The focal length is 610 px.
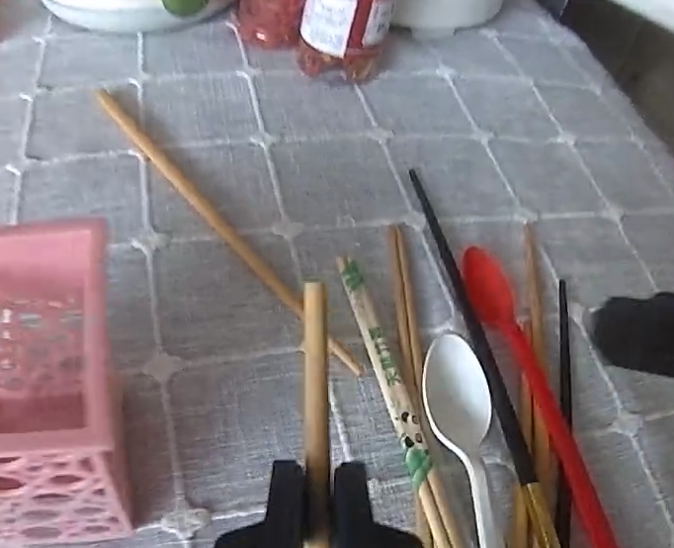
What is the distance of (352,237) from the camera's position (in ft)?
1.03

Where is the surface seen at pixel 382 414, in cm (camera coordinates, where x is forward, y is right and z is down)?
(25.6, 2.0, 6.0)

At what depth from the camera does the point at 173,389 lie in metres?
0.24

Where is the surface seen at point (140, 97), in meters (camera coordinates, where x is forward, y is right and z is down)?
(0.354, -0.120, -0.111)

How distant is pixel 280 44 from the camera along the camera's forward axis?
406mm

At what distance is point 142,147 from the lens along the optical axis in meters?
0.32

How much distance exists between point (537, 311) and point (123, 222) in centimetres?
21.5

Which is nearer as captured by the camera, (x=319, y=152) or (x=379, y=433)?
(x=379, y=433)

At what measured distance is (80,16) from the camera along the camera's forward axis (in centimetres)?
37.3

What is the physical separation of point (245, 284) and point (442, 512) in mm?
137

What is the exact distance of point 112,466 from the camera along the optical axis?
0.15m

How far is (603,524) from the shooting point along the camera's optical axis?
0.742ft

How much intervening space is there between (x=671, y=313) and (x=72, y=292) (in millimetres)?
180

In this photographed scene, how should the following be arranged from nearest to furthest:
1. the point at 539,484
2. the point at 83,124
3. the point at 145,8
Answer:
the point at 539,484 < the point at 83,124 < the point at 145,8

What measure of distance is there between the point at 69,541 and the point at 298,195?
8.17 inches

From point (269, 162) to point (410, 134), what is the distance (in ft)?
0.32

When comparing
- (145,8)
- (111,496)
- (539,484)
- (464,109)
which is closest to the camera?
(111,496)

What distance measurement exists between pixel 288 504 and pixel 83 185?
256 millimetres

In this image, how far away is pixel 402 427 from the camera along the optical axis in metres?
0.24

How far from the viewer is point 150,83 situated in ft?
1.19

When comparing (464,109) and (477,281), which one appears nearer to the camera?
(477,281)

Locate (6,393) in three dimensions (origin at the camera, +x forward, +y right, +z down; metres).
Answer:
(0.217, -0.134, 0.046)

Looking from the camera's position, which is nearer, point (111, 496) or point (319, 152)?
point (111, 496)
